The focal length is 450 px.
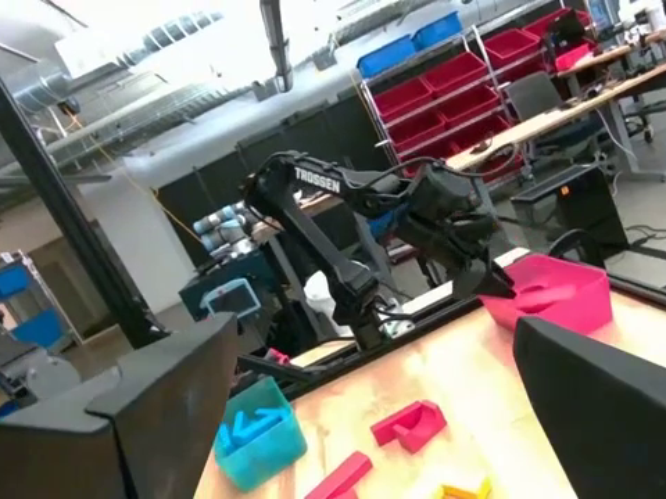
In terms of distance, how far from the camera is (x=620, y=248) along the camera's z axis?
2.58m

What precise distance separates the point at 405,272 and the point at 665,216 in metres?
1.79

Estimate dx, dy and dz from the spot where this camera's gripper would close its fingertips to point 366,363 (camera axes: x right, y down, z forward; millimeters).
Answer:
(51, 192, 716)

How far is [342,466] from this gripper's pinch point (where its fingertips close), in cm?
52.3

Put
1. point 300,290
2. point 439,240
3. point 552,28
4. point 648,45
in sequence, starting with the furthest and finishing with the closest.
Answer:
point 552,28, point 648,45, point 300,290, point 439,240

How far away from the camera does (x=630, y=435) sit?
0.07 m

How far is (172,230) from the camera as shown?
527.1 centimetres

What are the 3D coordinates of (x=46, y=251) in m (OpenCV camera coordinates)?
(-3.173, 0.024, 4.969)

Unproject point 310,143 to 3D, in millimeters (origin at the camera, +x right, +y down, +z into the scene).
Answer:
(-255, -1188, 5036)

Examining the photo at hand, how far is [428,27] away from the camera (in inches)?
177.97

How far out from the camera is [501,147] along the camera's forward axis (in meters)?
3.14

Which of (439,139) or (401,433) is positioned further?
(439,139)

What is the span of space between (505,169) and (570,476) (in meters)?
4.73

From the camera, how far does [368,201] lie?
26.14 inches

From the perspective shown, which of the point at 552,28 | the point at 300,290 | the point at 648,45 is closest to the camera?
the point at 300,290

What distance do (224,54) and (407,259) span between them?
2739 millimetres

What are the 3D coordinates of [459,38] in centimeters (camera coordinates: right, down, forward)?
(130.3, -216.9, 456.3)

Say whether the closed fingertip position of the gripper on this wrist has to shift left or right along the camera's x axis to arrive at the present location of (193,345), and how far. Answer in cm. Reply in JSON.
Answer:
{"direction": "left", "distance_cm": 3.7}

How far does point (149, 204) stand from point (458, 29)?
3.91 metres

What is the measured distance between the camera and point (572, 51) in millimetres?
4207

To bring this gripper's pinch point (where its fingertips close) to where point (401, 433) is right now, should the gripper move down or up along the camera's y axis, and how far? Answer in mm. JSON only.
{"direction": "down", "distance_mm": 211}

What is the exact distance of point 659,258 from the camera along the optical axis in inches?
90.70

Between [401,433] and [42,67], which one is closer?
[401,433]

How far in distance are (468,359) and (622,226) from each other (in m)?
2.42

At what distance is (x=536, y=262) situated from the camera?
0.76 m

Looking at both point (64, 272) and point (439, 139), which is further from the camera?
point (64, 272)

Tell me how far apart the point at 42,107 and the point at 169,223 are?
1.76 metres
